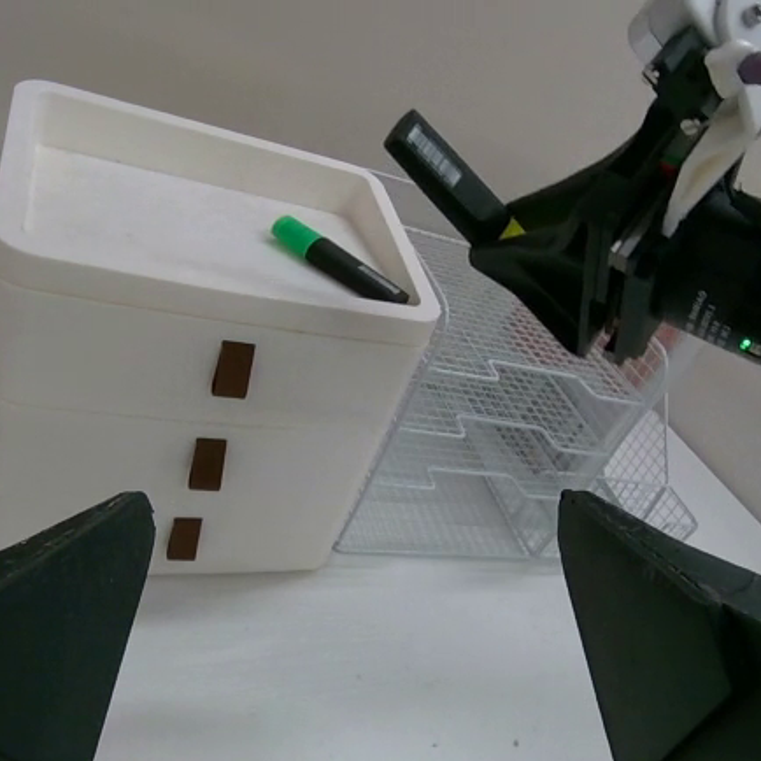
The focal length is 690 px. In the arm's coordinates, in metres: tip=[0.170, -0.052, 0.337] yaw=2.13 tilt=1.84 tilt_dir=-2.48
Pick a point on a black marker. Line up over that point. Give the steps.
Black marker: at (298, 237)
Where the gripper would land: below the picture
Error right in the picture ≈ -0.023 m
Error up in the picture ≈ 0.347 m
Picture right, in the arm's axes = (cos(yaw), sin(yaw)) = (cos(2.13), sin(2.13)) = (-0.531, 0.848)
Picture up, in the arm's axes = (-sin(yaw), cos(yaw)) = (-0.848, -0.531)
Move = error right × picture right + error up × picture up = -0.023 × (-0.531, 0.848) + 0.347 × (-0.848, -0.531) = (-0.282, -0.204) m
Goal = tip + move = (0.170, -0.052) + (-0.282, -0.204) = (-0.112, -0.256) m
Distance to move = √((-0.282)² + (-0.204)²) = 0.348 m
Lined up to begin with (within 0.02 m)? 0.348 ≥ 0.02, so no
